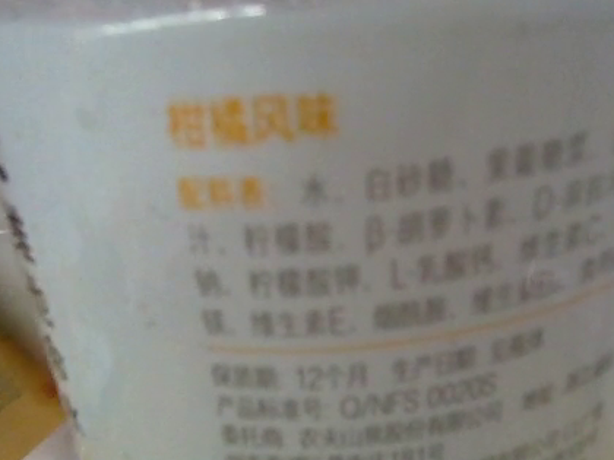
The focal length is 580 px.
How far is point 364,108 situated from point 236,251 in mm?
14

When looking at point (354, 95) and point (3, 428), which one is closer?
point (354, 95)

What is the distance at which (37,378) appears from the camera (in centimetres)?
18.8

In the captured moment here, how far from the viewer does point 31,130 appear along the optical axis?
0.158ft

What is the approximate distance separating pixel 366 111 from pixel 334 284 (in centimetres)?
1.3

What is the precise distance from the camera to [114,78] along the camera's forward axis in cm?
4.3

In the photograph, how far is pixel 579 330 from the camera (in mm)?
49

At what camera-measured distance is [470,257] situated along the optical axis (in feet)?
0.145

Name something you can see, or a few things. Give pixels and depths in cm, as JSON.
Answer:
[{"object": "white-labelled bottle", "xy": [366, 284], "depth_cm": 4.4}]

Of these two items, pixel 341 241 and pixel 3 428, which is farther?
pixel 3 428

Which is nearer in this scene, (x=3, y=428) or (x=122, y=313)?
(x=122, y=313)

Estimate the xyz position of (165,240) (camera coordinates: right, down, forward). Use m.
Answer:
(-0.011, 0.001, 0.045)

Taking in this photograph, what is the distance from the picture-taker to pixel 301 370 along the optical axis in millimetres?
46

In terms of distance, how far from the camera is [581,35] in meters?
0.043

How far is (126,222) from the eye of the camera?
4.6 centimetres

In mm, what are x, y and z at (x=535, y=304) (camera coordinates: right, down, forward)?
(19, 6, 46)

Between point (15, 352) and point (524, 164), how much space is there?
0.189 meters

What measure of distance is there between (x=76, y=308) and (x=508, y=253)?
37 mm
